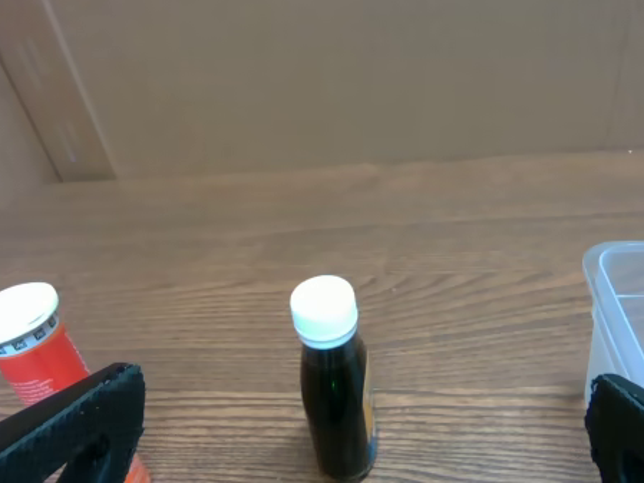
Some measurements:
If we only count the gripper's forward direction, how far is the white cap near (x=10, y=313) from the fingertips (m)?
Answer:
0.080 metres
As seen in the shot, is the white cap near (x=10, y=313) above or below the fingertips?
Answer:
Above
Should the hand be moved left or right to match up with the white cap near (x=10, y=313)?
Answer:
Left
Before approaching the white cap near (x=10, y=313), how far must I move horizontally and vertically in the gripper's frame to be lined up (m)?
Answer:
Left: 0.142 metres and down: 0.041 metres
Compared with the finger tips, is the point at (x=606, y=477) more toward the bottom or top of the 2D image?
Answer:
Bottom
